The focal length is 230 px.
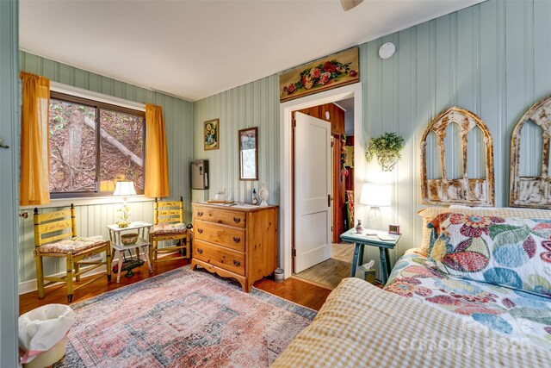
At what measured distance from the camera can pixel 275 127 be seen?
3104 mm

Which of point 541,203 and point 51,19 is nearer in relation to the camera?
point 541,203

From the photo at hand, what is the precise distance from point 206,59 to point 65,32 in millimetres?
1293

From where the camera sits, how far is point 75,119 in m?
3.01

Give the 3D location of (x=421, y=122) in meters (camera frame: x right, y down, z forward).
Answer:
(1.32, -0.55, 2.09)

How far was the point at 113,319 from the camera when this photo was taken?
2.08 meters

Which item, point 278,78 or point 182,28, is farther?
point 278,78

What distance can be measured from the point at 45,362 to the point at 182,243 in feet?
7.62

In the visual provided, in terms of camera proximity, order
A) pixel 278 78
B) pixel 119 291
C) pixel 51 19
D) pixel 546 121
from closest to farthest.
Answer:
1. pixel 546 121
2. pixel 51 19
3. pixel 119 291
4. pixel 278 78

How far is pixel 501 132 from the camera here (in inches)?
68.9

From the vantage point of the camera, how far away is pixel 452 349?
25.8 inches

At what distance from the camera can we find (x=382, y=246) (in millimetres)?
1936

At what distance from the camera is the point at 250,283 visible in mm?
2602

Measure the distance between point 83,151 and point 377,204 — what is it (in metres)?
3.65

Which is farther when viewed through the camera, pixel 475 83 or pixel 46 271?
pixel 46 271

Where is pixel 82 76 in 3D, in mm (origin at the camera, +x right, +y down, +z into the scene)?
(-2455, -1367, 2936)

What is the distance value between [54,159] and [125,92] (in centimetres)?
125

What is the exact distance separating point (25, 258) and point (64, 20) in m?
2.51

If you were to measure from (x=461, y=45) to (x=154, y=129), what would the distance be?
3794 millimetres

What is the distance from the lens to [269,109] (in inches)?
124

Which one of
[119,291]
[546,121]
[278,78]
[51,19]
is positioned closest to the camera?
[546,121]

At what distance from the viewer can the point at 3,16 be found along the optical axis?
3.79 feet

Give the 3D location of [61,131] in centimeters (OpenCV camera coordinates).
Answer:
(-269, -66, 290)
